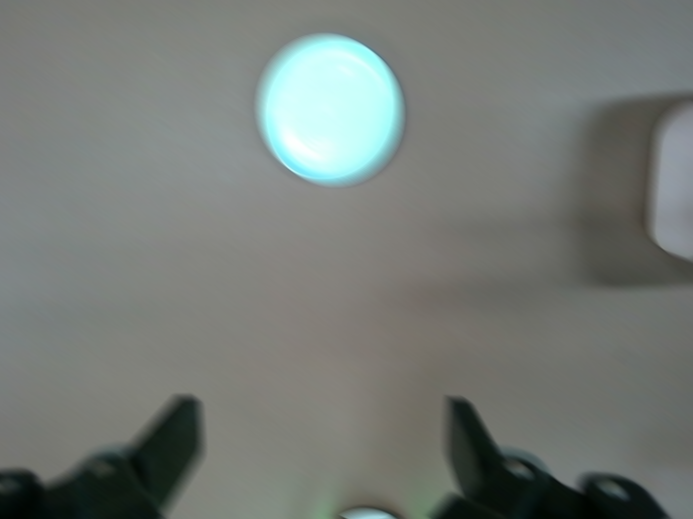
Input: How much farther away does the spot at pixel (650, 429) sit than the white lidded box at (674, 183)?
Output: roughly 127 mm
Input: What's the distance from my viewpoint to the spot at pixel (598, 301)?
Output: roughly 598 mm
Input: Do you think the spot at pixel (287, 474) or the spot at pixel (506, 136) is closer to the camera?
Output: the spot at pixel (506, 136)
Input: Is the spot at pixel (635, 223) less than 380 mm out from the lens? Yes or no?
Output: no
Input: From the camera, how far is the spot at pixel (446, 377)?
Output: roughly 636 mm
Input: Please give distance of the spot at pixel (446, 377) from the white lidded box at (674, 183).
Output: roughly 390 mm
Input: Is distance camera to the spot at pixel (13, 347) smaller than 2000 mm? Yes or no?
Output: yes
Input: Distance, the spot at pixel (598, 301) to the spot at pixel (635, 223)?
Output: roughly 118 mm
